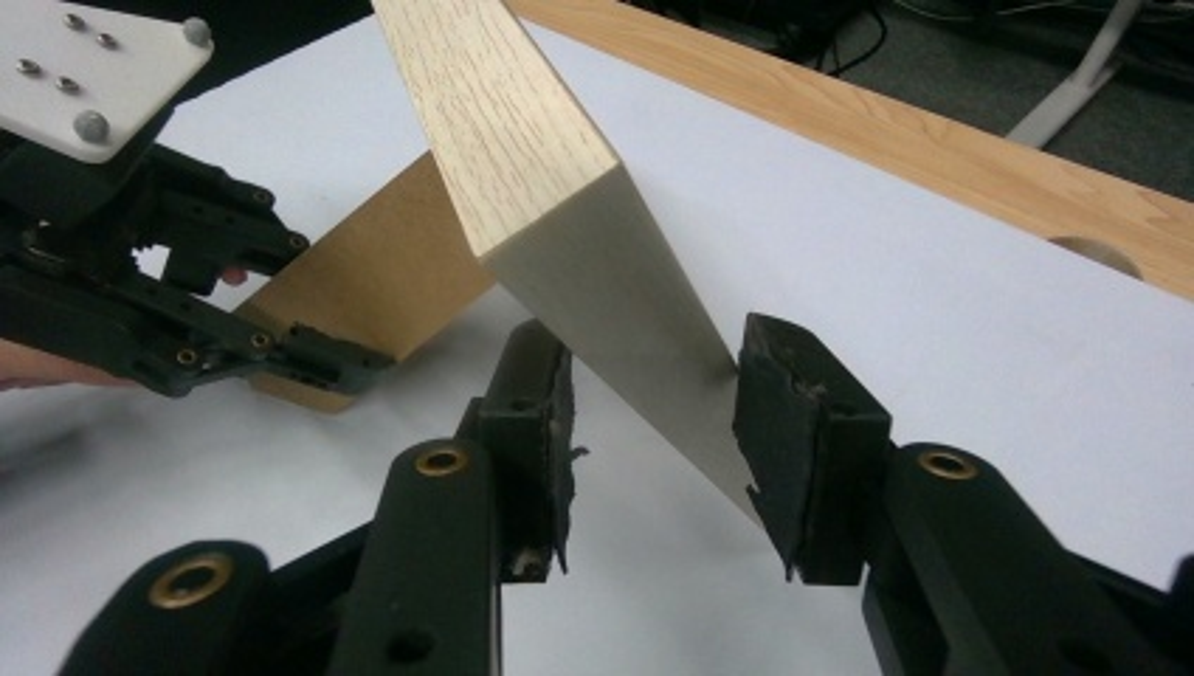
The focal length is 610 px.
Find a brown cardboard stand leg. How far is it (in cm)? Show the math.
Pixel: (387, 277)
Edge pixels: (332, 232), (422, 341)
Span in the image = sqrt((422 - 332)^2 + (341 - 232)^2) = 141 px
Actual span ≈ 5.0 cm
Depth = focal length * actual span / span in the image = 610 * 5.0 / 141 = 21.6 cm
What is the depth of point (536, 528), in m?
0.076
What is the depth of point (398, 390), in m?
0.285
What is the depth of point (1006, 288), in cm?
29.1
